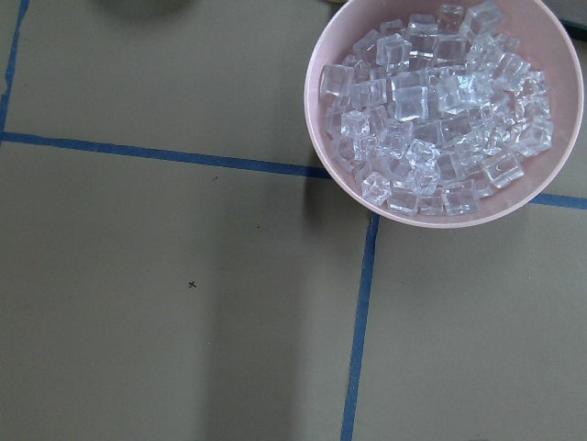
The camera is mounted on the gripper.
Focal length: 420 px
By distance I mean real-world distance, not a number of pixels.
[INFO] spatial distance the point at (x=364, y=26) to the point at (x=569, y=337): 0.334 meters
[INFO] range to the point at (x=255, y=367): 0.409 meters
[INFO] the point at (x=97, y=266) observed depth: 0.431 meters
